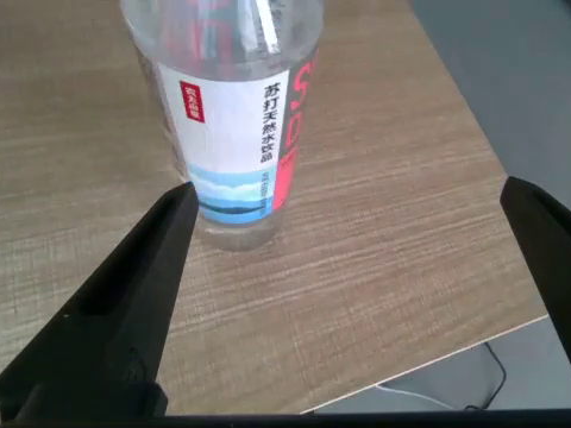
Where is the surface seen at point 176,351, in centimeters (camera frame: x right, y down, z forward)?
(-5.5, 7.0, 19.9)

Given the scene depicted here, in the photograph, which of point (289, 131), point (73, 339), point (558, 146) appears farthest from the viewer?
point (558, 146)

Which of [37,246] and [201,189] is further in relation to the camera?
[37,246]

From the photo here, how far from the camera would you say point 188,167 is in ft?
0.462

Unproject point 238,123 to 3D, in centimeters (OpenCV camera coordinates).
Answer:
(-1.3, -2.6, 11.1)

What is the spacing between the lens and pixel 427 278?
226 mm

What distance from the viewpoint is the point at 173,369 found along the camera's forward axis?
19.5cm

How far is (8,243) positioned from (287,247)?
14.8 centimetres

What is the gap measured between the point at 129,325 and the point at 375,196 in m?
0.194

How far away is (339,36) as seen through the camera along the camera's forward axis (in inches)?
11.93

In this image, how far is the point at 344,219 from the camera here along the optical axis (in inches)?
9.34

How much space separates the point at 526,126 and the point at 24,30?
1418 millimetres

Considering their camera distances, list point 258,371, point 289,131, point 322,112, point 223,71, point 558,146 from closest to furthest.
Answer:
point 223,71 → point 289,131 → point 258,371 → point 322,112 → point 558,146

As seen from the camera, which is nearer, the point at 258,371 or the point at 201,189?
the point at 201,189

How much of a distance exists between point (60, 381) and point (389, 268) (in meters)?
0.190

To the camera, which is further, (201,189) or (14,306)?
(14,306)

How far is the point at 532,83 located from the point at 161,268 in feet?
5.404

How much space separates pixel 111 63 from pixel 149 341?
245 millimetres

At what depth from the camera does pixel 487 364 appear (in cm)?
90.4

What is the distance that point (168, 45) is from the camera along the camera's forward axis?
0.093 metres

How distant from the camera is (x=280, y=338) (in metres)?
0.205

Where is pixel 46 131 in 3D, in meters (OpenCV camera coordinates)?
(-0.146, -0.051, 0.245)

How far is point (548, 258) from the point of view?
0.092 meters
